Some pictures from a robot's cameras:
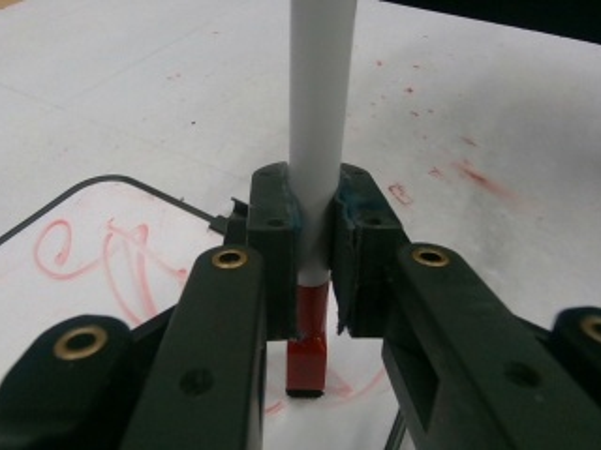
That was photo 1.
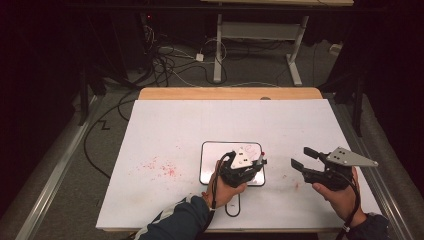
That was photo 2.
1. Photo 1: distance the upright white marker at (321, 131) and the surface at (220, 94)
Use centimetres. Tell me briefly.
About 19.7 centimetres.
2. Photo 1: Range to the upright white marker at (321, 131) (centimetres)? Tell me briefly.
Estimated at 7.2 centimetres.
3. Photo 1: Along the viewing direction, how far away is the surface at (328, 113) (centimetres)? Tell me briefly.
7.0 centimetres, roughly.
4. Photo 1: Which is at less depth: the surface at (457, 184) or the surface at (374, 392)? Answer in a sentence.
The surface at (374, 392) is closer to the camera.
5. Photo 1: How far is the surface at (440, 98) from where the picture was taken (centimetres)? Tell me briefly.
26.7 centimetres from the camera.
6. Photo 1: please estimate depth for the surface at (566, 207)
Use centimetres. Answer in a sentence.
I'd say 20.1 centimetres.
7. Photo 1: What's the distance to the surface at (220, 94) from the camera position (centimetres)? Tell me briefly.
Looks like 25.0 centimetres.
